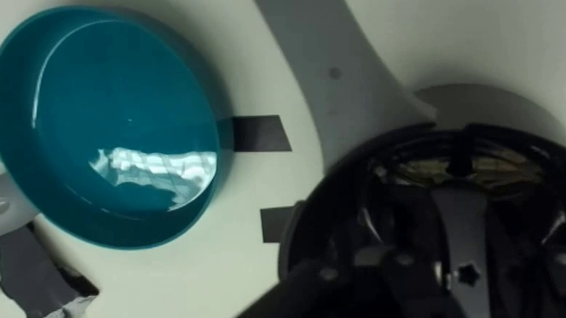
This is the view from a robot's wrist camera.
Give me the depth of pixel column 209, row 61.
25.0 cm
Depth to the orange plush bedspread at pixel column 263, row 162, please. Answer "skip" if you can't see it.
skip
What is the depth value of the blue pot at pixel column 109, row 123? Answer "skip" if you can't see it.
27.6 cm
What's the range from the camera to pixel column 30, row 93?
27.8 cm
